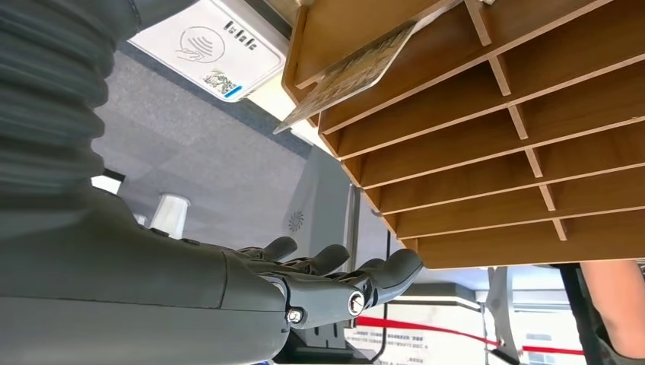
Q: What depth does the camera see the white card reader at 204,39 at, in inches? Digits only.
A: 8.3
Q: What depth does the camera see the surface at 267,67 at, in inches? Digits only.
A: 9.0
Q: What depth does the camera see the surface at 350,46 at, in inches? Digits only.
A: 6.8
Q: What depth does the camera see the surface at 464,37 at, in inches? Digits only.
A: 5.9
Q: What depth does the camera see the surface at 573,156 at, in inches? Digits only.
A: 6.4
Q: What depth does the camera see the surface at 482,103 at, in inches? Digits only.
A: 6.1
